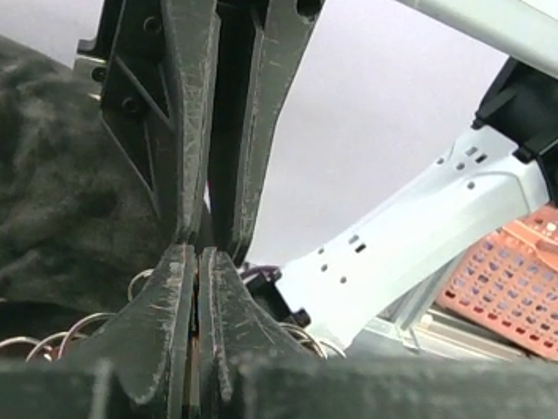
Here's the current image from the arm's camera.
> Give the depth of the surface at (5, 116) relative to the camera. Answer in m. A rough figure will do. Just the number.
0.42
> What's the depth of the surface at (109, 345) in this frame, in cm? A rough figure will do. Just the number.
8
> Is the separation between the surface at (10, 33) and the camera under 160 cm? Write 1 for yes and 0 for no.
1
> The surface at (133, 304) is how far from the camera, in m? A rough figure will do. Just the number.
0.10
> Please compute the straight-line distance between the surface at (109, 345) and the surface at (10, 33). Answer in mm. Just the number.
672
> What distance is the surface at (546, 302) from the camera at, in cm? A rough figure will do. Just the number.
91
